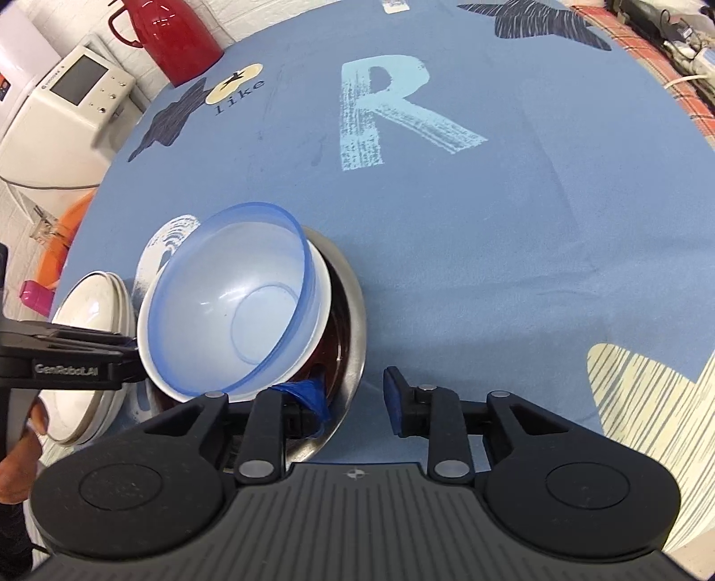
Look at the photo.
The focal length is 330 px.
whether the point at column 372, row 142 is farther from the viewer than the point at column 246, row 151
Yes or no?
no
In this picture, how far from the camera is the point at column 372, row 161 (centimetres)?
24.9 centimeters
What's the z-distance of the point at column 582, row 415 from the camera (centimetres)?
13.5 centimeters
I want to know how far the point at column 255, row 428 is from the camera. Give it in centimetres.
7.0 centimeters
